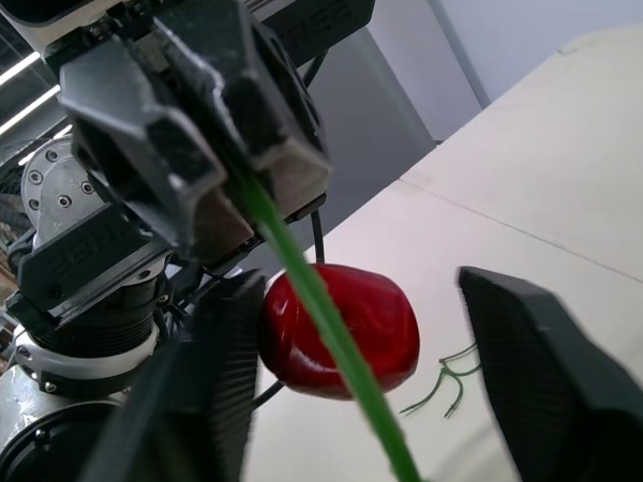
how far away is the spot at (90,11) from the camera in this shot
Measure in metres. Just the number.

0.094

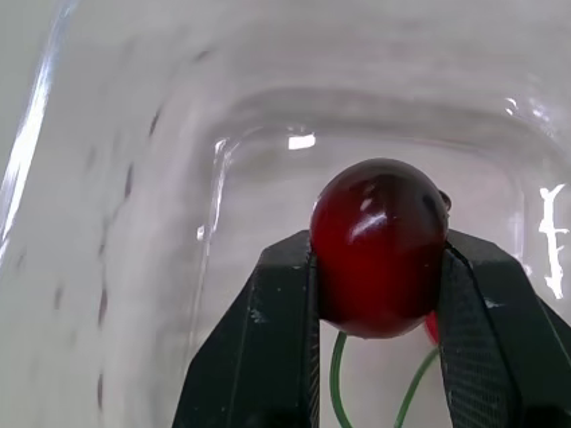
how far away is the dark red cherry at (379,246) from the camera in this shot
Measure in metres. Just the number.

0.082

